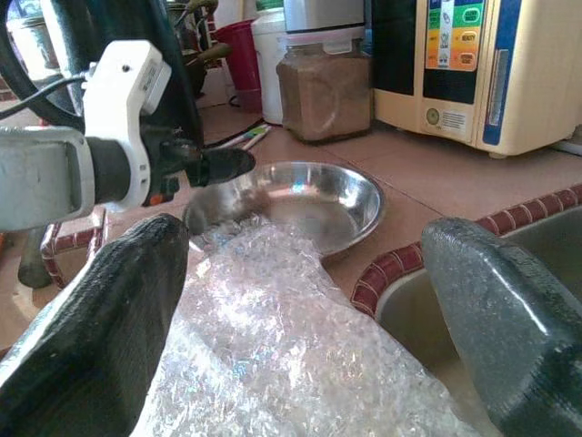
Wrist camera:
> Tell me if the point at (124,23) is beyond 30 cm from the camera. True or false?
true
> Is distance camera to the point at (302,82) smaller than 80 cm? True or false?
true
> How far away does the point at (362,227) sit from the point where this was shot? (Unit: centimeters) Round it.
around 30 cm
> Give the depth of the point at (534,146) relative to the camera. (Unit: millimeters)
around 364 mm
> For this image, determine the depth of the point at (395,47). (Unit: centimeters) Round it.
around 45 cm
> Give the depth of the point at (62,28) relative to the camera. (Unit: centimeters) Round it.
around 42 cm
